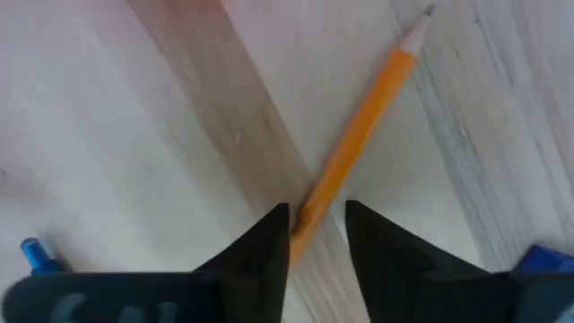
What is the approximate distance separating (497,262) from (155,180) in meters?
0.134

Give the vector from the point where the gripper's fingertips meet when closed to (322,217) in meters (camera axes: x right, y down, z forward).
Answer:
(0.002, 0.001, -0.001)

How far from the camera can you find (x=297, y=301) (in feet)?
0.406

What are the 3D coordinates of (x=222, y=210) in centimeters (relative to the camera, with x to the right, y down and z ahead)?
(-2.6, 1.8, 11.2)

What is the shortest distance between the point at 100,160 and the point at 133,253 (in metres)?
0.042

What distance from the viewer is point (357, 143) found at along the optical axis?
0.097m

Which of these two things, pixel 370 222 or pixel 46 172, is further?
pixel 46 172

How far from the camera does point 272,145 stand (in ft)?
0.334

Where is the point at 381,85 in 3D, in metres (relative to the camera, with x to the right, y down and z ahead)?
(0.029, -0.025, 0.090)

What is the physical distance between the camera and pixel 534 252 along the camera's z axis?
104mm

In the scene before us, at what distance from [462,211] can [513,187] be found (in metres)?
0.018

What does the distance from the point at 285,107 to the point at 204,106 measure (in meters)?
0.028

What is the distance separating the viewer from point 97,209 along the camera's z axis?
0.387 ft

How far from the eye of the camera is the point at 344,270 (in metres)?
0.116

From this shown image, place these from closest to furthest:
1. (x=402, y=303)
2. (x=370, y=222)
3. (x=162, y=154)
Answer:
(x=402, y=303) < (x=370, y=222) < (x=162, y=154)

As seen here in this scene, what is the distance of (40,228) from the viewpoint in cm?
12.4

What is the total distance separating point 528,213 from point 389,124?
0.197 feet

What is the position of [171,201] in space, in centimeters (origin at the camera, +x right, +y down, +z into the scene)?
(-4.6, 1.4, 11.3)

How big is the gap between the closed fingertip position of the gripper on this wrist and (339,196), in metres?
0.011

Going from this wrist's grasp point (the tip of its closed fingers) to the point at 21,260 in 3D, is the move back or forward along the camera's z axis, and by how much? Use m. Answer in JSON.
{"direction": "forward", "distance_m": 0.022}

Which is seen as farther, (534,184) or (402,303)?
(534,184)

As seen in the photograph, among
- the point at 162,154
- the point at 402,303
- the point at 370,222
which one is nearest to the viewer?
the point at 402,303

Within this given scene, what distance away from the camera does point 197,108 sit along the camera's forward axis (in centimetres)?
10.0

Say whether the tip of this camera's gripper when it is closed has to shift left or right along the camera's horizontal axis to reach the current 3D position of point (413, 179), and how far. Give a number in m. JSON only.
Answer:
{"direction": "right", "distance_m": 0.033}

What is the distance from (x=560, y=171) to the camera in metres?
0.095

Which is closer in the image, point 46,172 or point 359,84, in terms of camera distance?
point 359,84

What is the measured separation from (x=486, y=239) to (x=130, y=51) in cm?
14.1
